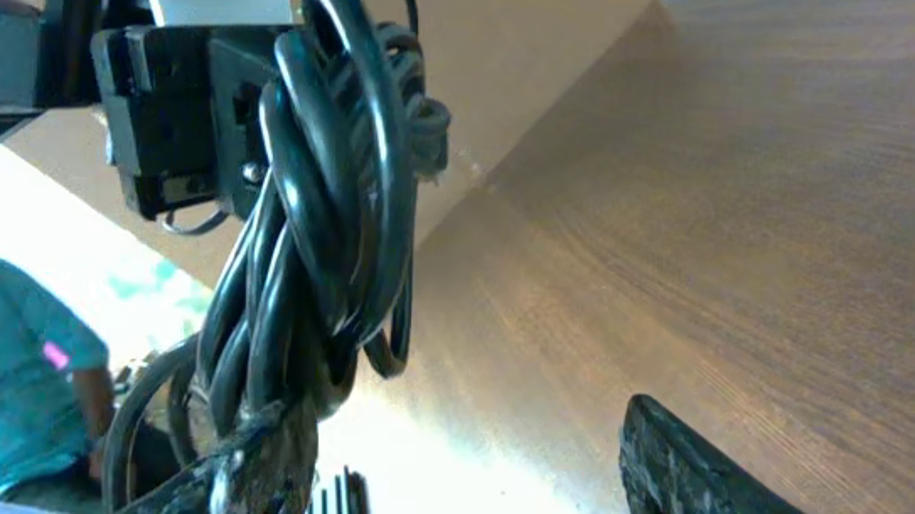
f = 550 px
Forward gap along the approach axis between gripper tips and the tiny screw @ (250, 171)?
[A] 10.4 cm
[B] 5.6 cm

A

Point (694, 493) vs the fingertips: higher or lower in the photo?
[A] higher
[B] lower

B

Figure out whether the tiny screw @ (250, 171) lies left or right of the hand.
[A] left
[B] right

A

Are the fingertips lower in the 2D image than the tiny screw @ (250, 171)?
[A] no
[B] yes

B

